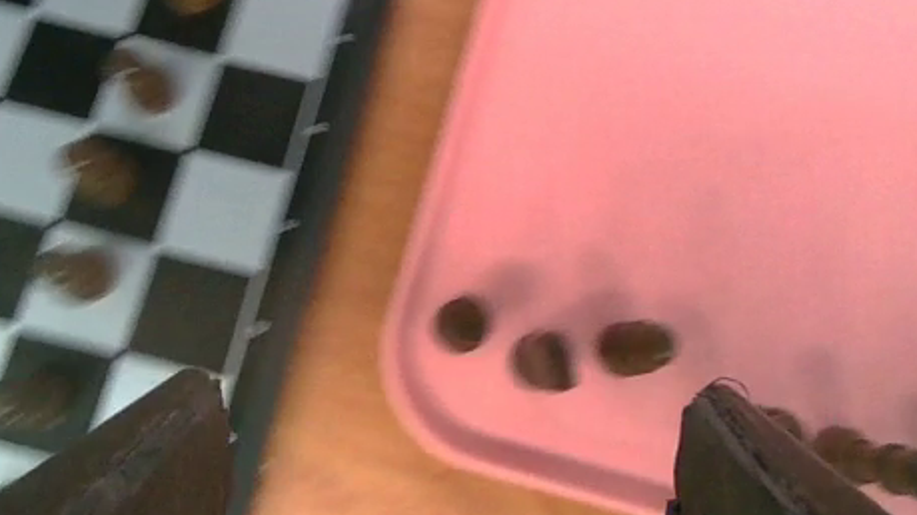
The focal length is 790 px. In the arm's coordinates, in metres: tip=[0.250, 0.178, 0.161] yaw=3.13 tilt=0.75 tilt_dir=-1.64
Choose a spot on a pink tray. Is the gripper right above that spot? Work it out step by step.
Pink tray: at (766, 114)
Spot straight below the gripper: (435, 402)
Error right in the image ~ 0.115 m
Error up in the image ~ 0.096 m
Image right, in the arm's axes = (cos(yaw), sin(yaw)) = (cos(3.13), sin(3.13)) = (-1.000, 0.012)
Image up, in the arm's axes = (-sin(yaw), cos(yaw)) = (-0.012, -1.000)
Move = error right * image right + error up * image up = 0.115 * (-1.000, 0.012) + 0.096 * (-0.012, -1.000) = (-0.116, -0.095) m
New position = tip + move = (0.250, 0.178) + (-0.116, -0.095) = (0.134, 0.083) m
Distance to move = sqrt((-0.116)**2 + (-0.095)**2) = 0.150 m
Lined up (within 0.02 m)? 0.150 >= 0.02, so no
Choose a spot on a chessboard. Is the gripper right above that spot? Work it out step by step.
Chessboard: at (86, 108)
Spot straight below the gripper: (435, 402)
Error right in the image ~ -0.110 m
Error up in the image ~ 0.087 m
Image right, in the arm's axes = (cos(yaw), sin(yaw)) = (cos(3.13), sin(3.13)) = (-1.000, 0.012)
Image up, in the arm's axes = (-sin(yaw), cos(yaw)) = (-0.012, -1.000)
Move = error right * image right + error up * image up = -0.110 * (-1.000, 0.012) + 0.087 * (-0.012, -1.000) = (0.109, -0.088) m
New position = tip + move = (0.250, 0.178) + (0.109, -0.088) = (0.359, 0.090) m
Distance to move = sqrt(0.109**2 + (-0.088)**2) = 0.140 m
Lined up (within 0.02 m)? 0.140 >= 0.02, so no
